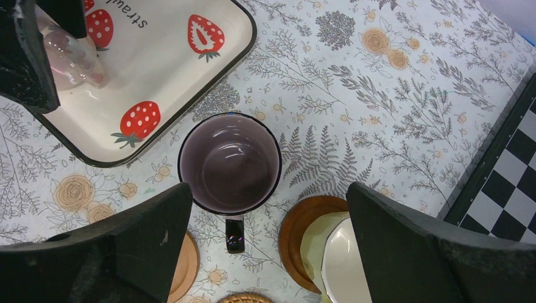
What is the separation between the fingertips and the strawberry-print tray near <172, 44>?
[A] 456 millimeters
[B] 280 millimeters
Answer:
[B] 280 millimeters
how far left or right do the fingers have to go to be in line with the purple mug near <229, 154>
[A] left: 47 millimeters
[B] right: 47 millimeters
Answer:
[A] left: 47 millimeters
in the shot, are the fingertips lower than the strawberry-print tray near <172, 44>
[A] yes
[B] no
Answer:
[A] yes
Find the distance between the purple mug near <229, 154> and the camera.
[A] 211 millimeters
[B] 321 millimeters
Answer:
[B] 321 millimeters
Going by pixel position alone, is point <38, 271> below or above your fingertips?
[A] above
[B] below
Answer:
[B] below
